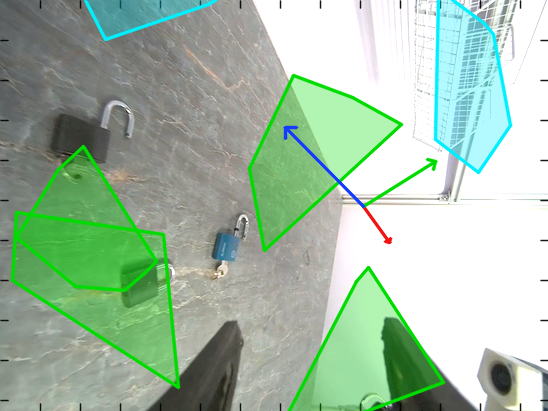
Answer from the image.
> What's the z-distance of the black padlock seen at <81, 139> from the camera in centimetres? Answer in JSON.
{"value_cm": 18.8}
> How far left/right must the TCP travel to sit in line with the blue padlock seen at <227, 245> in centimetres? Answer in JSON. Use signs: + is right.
{"right_cm": -11.1}
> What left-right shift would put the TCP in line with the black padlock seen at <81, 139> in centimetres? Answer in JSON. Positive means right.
{"right_cm": -18.2}
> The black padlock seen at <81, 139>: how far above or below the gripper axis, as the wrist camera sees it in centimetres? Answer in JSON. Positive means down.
{"down_cm": -4.7}
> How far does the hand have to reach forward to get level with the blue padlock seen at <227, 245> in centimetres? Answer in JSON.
{"value_cm": 21.0}
